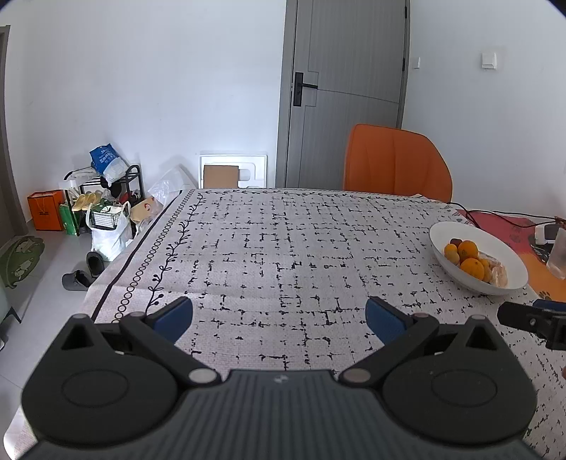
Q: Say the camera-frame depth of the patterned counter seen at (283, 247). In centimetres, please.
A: I'd estimate 37 centimetres.
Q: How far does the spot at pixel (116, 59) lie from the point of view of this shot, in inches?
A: About 49 inches from the camera.
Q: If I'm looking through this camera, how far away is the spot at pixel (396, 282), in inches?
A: Estimated at 13 inches.
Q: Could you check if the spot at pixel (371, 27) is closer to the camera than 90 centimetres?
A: nope
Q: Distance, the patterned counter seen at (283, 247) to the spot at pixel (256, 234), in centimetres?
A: roughly 5 centimetres
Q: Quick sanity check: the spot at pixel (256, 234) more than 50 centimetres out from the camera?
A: nope
